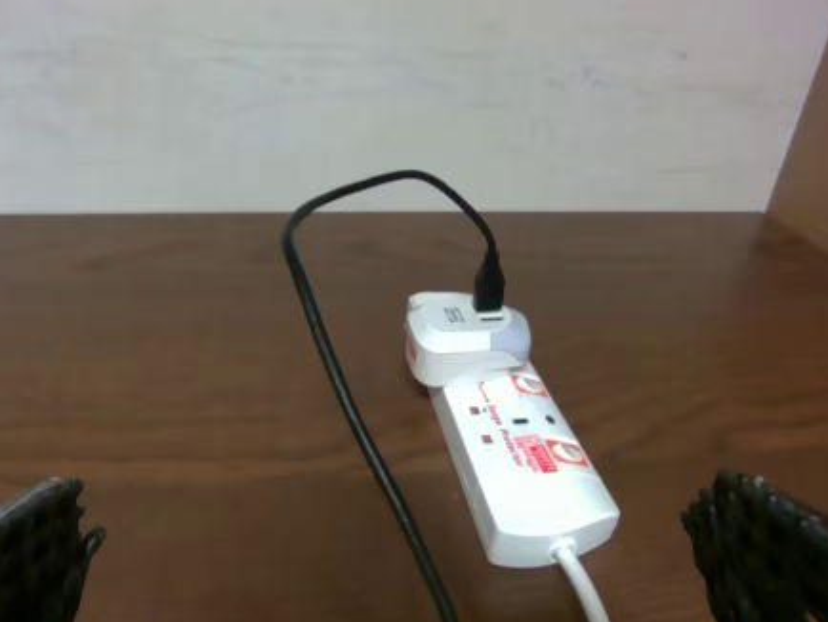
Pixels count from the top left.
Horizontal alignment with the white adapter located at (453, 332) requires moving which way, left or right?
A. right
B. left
A
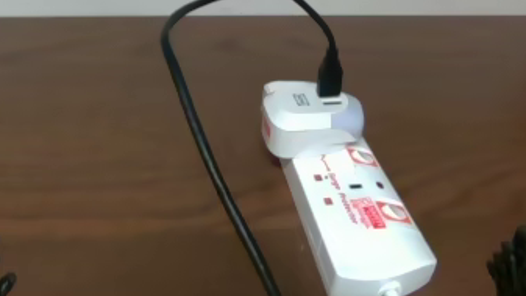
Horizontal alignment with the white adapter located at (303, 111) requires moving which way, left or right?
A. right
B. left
A
